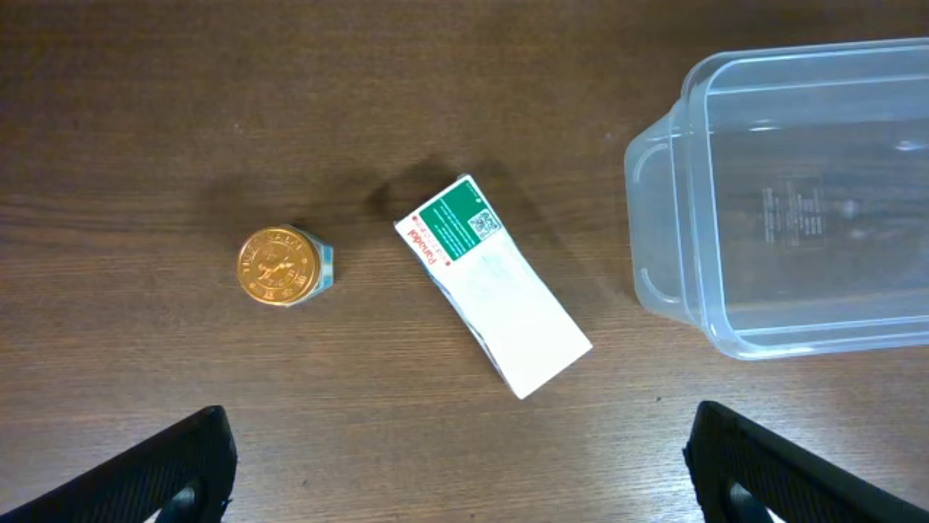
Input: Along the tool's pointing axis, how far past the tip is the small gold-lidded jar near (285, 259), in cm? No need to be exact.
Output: Close to 14 cm.
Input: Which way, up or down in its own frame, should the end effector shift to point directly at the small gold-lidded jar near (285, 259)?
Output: It's down in the gripper's frame.
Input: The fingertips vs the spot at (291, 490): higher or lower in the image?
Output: The fingertips are higher in the image.
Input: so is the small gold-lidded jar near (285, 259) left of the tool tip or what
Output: yes
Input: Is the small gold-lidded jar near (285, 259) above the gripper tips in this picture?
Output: Yes.
